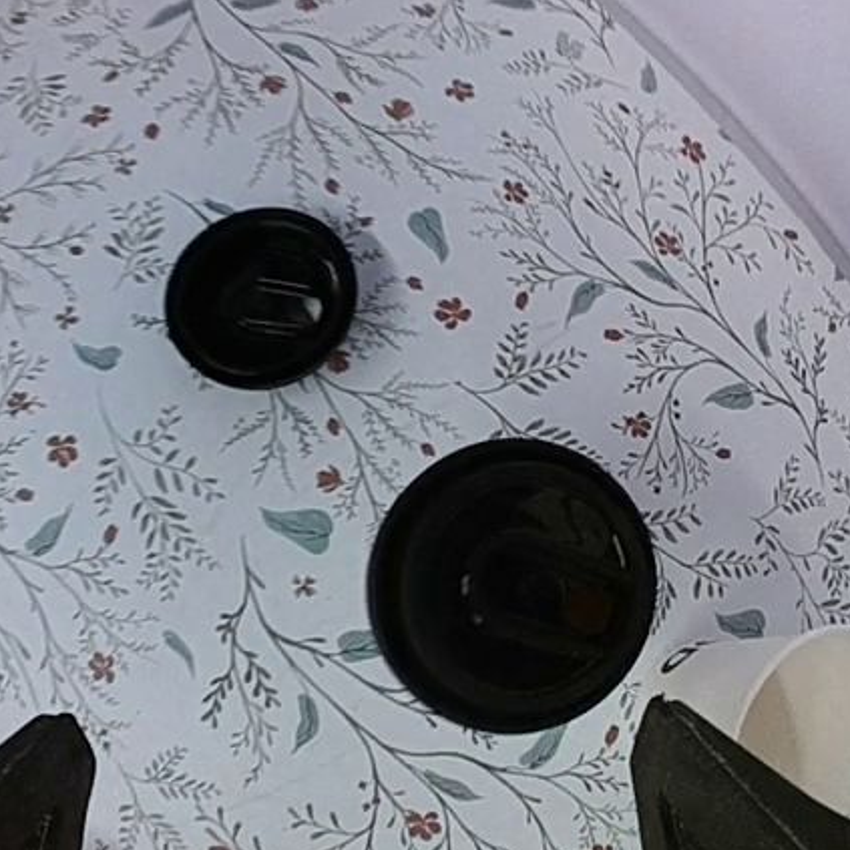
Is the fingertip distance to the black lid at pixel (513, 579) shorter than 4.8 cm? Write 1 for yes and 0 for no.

0

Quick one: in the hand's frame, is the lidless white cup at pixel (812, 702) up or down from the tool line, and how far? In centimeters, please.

down by 9

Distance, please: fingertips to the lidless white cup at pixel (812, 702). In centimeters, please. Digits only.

21

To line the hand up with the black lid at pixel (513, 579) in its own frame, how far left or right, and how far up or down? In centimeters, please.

right by 4, then down by 3

